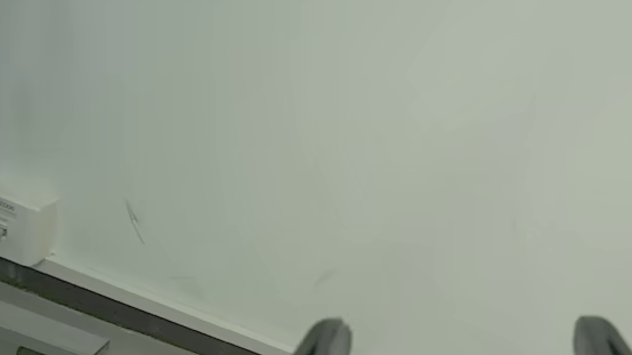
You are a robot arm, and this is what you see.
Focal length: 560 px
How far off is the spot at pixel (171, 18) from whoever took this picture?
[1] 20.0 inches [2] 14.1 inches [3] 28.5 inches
3
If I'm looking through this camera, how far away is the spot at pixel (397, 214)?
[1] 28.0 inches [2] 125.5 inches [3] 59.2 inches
1
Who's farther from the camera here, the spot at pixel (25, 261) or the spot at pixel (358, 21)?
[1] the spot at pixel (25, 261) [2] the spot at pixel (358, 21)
1
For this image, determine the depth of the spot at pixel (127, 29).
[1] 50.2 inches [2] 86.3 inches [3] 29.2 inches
3
